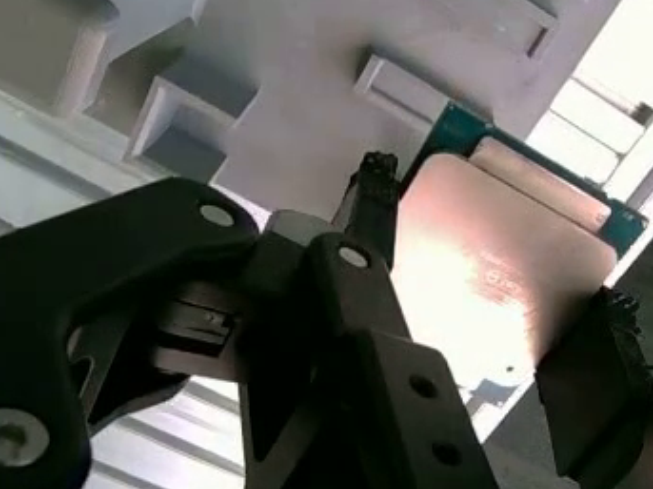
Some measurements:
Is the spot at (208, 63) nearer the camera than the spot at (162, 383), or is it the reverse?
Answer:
The spot at (162, 383)
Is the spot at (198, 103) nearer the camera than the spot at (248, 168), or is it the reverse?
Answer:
The spot at (198, 103)
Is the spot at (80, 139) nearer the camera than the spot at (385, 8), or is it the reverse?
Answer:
The spot at (385, 8)
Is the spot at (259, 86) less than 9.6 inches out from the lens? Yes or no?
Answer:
No
